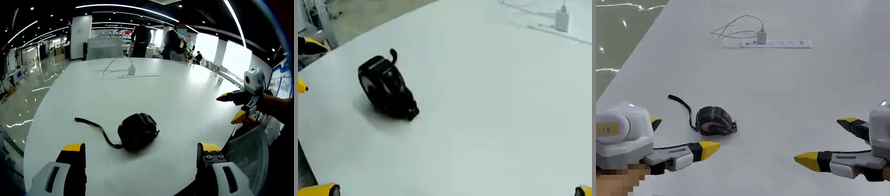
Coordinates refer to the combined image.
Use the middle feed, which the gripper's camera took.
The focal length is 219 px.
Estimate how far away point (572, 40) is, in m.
0.47
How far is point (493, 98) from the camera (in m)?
0.34
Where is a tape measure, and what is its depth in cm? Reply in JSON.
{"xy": [385, 88], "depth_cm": 29.6}
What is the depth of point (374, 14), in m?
3.13
